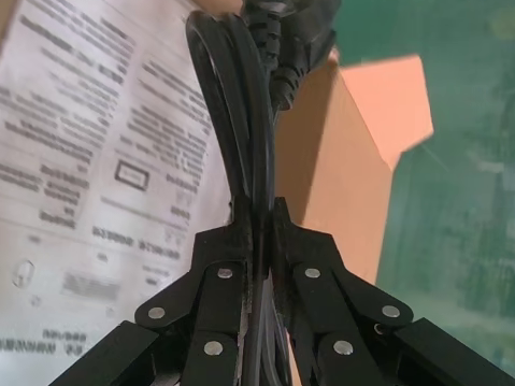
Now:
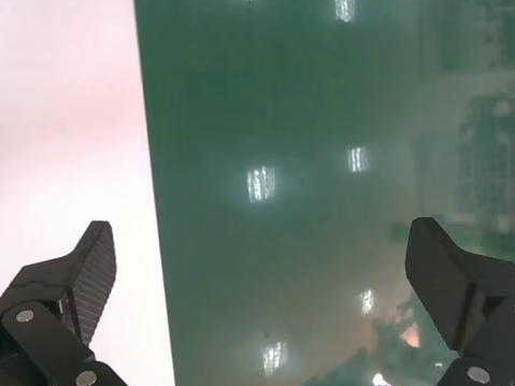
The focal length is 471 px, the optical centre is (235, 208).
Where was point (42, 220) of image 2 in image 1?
out of view
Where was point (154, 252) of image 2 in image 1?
out of view
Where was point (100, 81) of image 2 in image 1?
out of view
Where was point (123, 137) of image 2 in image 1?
out of view
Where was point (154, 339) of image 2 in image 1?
out of view
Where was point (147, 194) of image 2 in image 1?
out of view
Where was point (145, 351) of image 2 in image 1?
out of view
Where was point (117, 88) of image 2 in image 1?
out of view
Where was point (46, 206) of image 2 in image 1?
out of view
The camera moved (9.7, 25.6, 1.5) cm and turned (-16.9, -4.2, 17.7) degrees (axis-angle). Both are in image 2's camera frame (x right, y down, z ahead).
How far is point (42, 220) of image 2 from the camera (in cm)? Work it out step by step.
Same point in image 1: out of view, so can't triangulate
Depth ≈ 28.7 cm
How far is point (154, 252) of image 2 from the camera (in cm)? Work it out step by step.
Same point in image 1: out of view, so can't triangulate
Depth ≈ 35.4 cm
